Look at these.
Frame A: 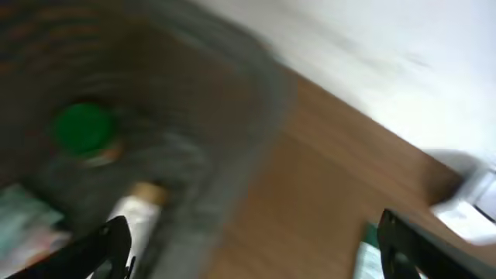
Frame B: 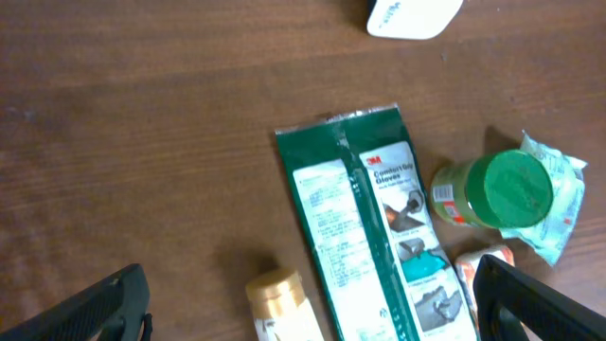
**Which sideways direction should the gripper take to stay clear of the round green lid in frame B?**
Left

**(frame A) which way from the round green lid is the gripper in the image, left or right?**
Right

